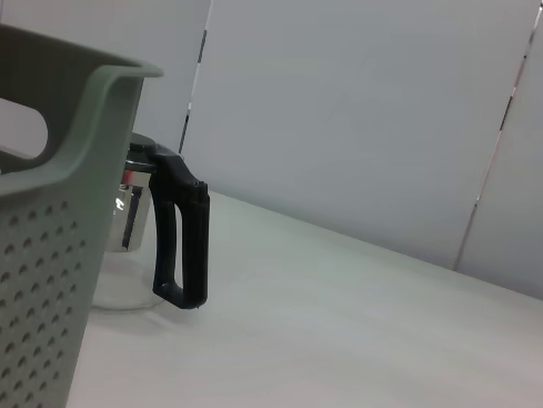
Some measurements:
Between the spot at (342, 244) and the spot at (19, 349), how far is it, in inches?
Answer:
~23.4 in
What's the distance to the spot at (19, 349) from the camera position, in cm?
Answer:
The camera is 25.1 cm from the spot at (19, 349).
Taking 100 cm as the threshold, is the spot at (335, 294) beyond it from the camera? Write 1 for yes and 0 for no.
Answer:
0
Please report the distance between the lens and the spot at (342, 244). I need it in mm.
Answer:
It's 819 mm away.
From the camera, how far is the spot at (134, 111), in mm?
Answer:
Somewhere near 283 mm.
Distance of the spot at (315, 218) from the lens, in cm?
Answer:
Estimated at 88.5 cm.
